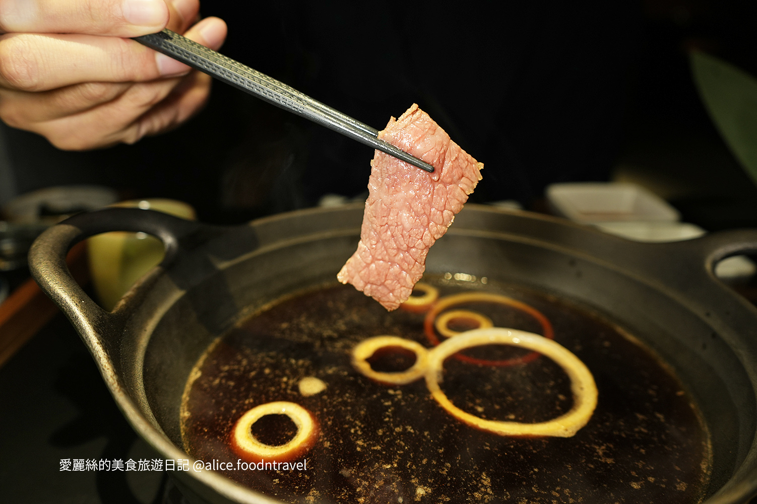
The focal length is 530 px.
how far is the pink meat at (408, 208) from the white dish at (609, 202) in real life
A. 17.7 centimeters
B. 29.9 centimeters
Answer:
B
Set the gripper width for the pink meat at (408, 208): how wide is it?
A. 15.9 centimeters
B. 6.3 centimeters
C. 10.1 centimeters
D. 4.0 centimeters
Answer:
D
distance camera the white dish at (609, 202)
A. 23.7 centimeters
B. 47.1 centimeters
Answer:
B
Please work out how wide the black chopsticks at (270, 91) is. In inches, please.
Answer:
0.3 inches
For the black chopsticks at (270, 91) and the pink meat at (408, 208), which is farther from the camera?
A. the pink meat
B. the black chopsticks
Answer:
A
